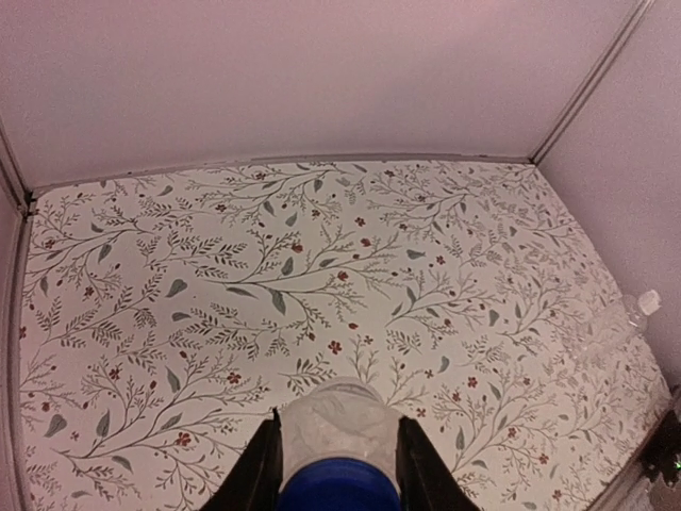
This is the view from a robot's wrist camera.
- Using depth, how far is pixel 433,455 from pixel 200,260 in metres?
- Somewhere around 0.430 meters.
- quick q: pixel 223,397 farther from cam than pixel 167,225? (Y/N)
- N
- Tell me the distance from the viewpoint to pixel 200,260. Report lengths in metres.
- Roughly 0.452 meters.
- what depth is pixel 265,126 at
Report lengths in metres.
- Looks like 0.550 meters.
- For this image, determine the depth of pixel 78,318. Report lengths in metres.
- Depth: 0.357 meters.
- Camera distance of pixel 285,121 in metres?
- 0.558 meters from the camera.
